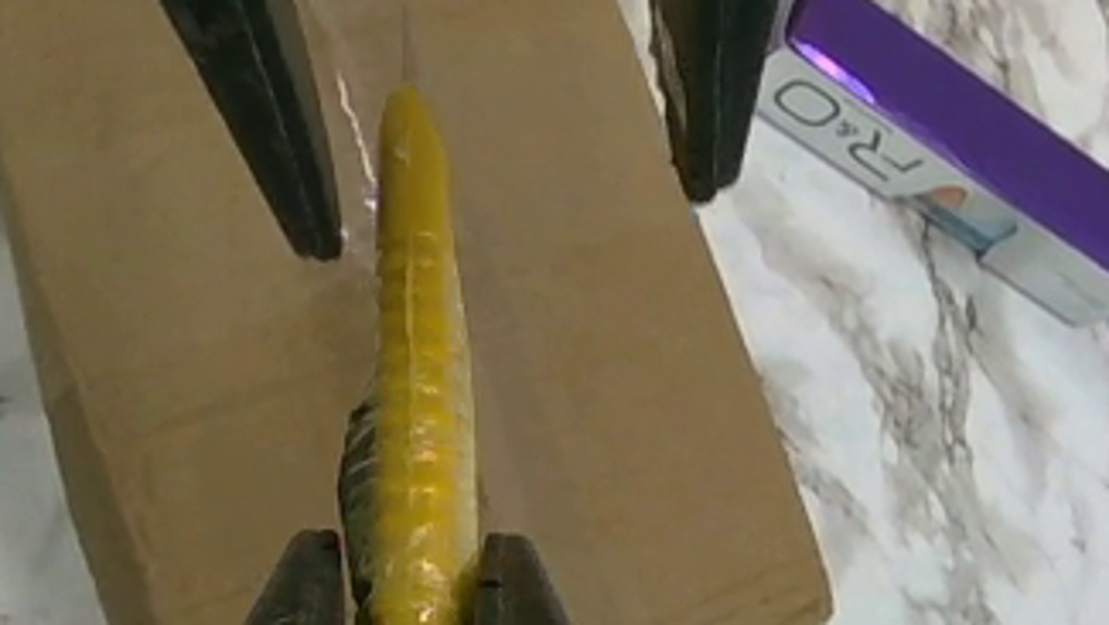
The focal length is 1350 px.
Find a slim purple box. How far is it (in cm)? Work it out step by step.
Location: (967, 148)
Opposite edges: (925, 221), (1013, 99)
Size in the image = sqrt((1013 - 925)^2 + (221 - 99)^2) = 150 px
True size: about 5.7 cm
Depth = focal length * true size / size in the image = 1350 * 5.7 / 150 = 51.3 cm
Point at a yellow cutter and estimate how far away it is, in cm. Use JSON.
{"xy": [411, 353], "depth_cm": 13.5}
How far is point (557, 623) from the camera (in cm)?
11.6
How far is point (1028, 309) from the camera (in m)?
0.565
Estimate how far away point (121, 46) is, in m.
0.283
